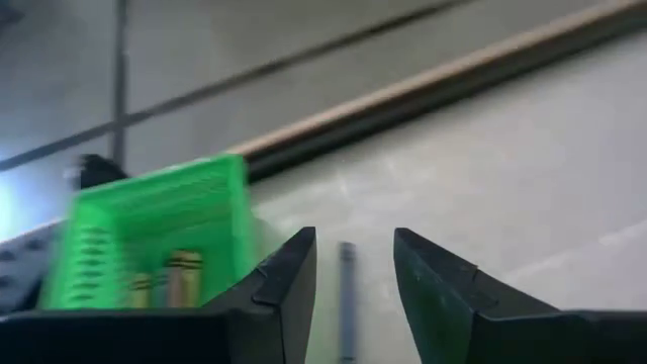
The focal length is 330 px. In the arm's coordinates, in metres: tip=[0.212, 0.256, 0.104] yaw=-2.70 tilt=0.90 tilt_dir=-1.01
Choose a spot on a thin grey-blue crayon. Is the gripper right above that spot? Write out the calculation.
Thin grey-blue crayon: pixel (347, 288)
Where the gripper would land: (370, 305)
Offset right in the image ~ -0.014 m
Offset up in the image ~ 0.010 m
Image right, in the arm's axes = (cos(yaw), sin(yaw)) = (cos(-2.70), sin(-2.70)) = (-0.904, -0.427)
Image up, in the arm's axes = (-sin(yaw), cos(yaw)) = (0.427, -0.904)
Move = offset right * image right + offset up * image up = -0.014 * (-0.904, -0.427) + 0.010 * (0.427, -0.904) = (0.017, -0.003) m
New position = tip + move = (0.212, 0.256) + (0.017, -0.003) = (0.229, 0.253) m
Length of the move = sqrt(0.017**2 + (-0.003)**2) = 0.017 m
Lined up (within 0.02 m)? 0.017 < 0.02, so yes
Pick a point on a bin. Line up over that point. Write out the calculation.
Bin: pixel (152, 243)
Where the gripper would land: (370, 305)
Offset right in the image ~ -0.158 m
Offset up in the image ~ 0.047 m
Image right, in the arm's axes = (cos(yaw), sin(yaw)) = (cos(-2.70), sin(-2.70)) = (-0.904, -0.427)
Image up, in the arm's axes = (-sin(yaw), cos(yaw)) = (0.427, -0.904)
Move = offset right * image right + offset up * image up = -0.158 * (-0.904, -0.427) + 0.047 * (0.427, -0.904) = (0.163, 0.025) m
New position = tip + move = (0.212, 0.256) + (0.163, 0.025) = (0.375, 0.281) m
Length of the move = sqrt(0.163**2 + 0.025**2) = 0.165 m
Lined up already (within 0.02 m)? 0.165 >= 0.02, so no
